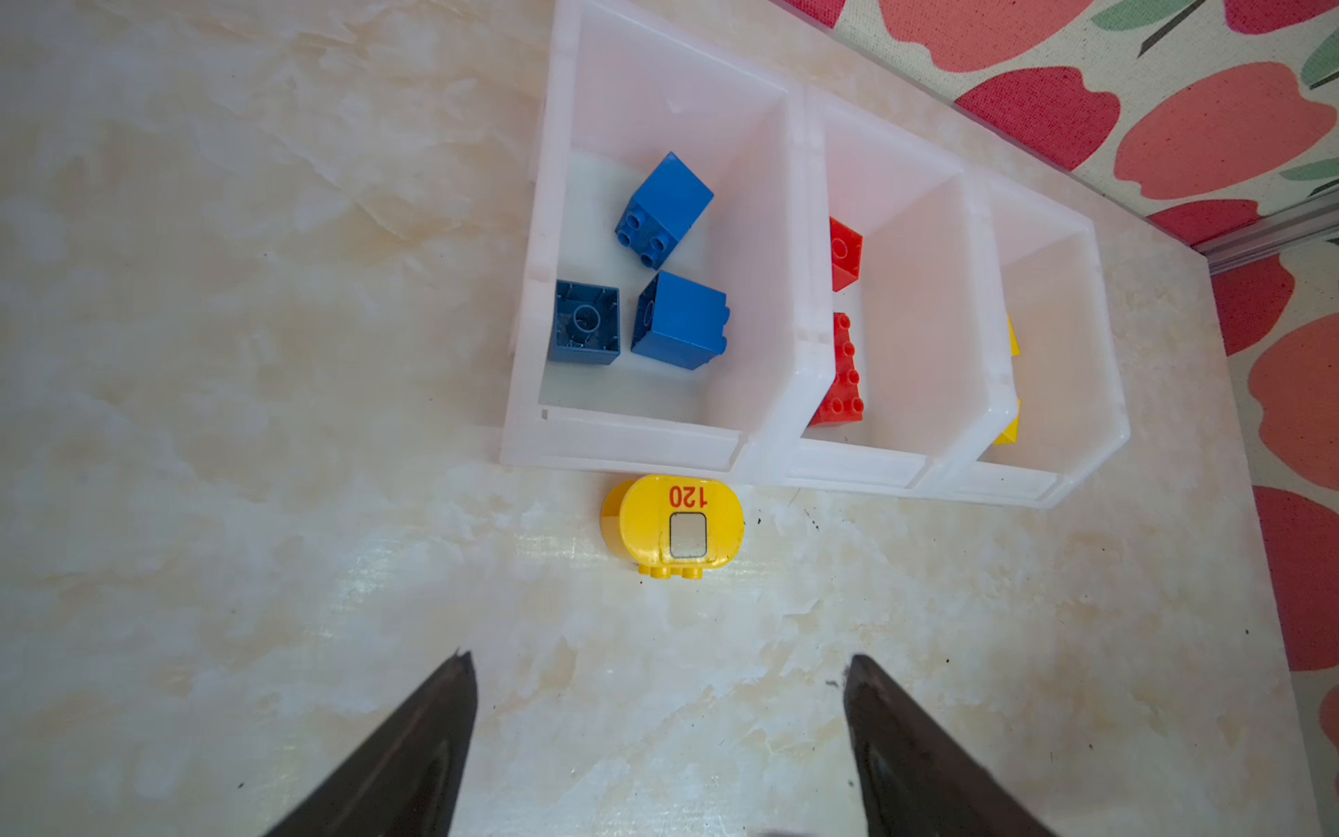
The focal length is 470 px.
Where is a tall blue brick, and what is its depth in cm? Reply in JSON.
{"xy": [583, 341], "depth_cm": 22.7}
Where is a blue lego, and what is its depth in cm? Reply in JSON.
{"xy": [671, 199], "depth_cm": 24.3}
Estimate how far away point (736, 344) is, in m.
0.244
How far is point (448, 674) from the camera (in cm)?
8.5
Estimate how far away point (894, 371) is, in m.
0.299
